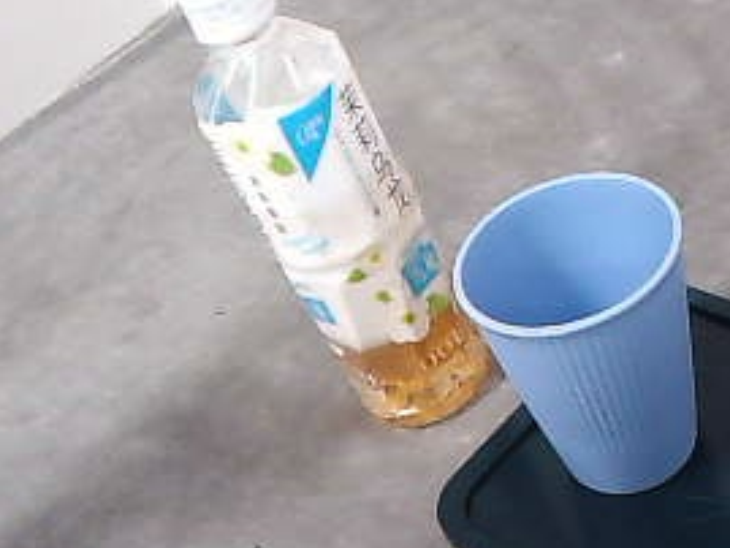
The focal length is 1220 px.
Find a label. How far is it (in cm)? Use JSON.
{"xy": [313, 166], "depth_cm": 43.2}
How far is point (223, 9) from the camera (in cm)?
40.1
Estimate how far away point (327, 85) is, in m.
0.423
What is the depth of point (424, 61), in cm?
75.1
